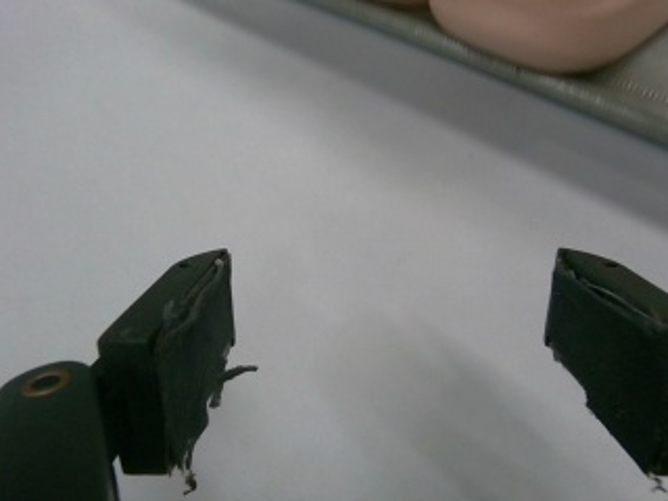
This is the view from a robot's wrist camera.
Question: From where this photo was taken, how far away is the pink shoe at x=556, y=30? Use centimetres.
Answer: roughly 16.8 centimetres

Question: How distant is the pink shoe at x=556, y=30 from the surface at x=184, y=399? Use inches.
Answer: roughly 7.1 inches

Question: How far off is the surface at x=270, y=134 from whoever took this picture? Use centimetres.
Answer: roughly 19.1 centimetres

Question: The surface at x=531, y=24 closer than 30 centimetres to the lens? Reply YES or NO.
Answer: YES

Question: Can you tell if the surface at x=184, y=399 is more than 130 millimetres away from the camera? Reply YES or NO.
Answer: NO

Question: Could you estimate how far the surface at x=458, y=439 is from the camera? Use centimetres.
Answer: roughly 11.7 centimetres

